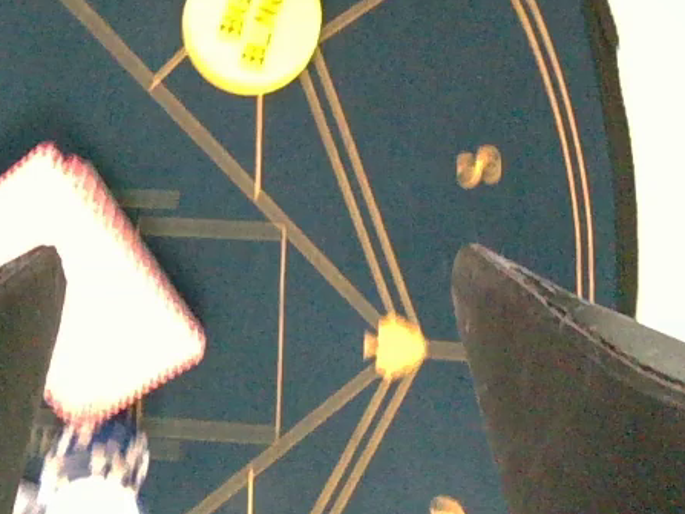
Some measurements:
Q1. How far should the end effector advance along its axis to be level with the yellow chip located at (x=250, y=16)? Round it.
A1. about 5 in

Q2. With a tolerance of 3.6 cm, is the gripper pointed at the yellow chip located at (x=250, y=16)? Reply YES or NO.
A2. YES

